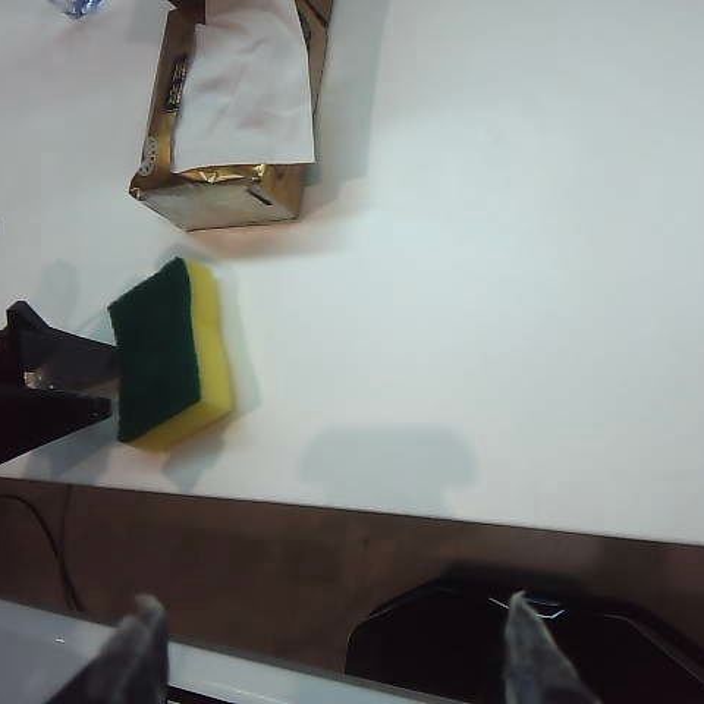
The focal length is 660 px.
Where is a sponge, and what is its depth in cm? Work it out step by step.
Position in the image: (176, 392)
Edges: (163, 267), (177, 441)
Apparent size = √((177 - 163)² + (441 - 267)²) = 175 px
True size ≈ 11.1 cm
Distance from the camera = focal length × true size / apparent size = 660 × 11.1 / 175 = 41.9 cm
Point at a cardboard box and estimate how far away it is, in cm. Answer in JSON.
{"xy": [238, 194], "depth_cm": 40.2}
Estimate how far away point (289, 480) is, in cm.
38.3
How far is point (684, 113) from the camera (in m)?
0.329
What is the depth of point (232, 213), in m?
0.430
